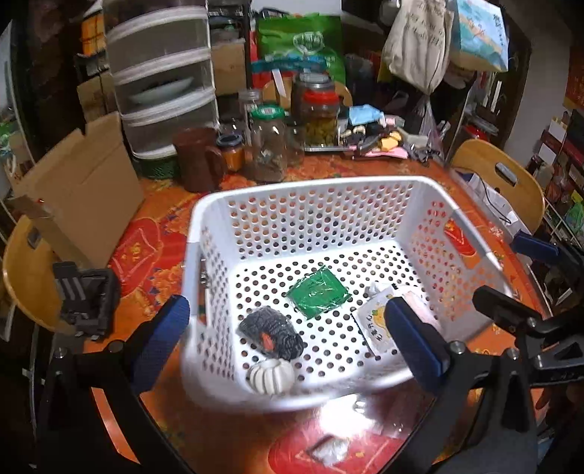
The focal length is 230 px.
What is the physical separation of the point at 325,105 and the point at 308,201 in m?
0.325

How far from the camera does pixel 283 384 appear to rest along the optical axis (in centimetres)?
20.2

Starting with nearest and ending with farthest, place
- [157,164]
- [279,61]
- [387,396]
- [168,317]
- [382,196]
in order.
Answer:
[168,317], [387,396], [382,196], [157,164], [279,61]

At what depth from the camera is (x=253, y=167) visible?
20.85 inches

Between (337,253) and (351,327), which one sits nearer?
(351,327)

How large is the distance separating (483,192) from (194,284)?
0.926m

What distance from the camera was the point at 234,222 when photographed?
296mm

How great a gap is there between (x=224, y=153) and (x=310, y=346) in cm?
42.5

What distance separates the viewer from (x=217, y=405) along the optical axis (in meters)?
0.128

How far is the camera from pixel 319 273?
333 mm

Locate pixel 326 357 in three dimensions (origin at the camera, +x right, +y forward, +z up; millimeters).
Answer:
(44, 261, -150)

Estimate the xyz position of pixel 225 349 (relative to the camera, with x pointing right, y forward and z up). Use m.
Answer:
(-0.073, 0.228, -0.125)

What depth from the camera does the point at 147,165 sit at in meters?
0.497

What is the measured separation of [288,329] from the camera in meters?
0.247

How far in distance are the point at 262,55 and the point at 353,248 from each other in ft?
2.809

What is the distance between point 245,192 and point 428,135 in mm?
805

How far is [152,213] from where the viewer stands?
443 millimetres

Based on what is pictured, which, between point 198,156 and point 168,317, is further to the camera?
point 198,156

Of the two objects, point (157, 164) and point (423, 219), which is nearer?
point (423, 219)

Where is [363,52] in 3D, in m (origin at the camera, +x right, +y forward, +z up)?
(0.393, 0.903, 0.985)

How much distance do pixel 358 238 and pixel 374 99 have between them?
3.347ft

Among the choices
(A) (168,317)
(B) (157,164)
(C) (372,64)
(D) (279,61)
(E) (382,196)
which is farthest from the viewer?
(C) (372,64)

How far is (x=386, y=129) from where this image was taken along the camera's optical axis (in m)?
0.610
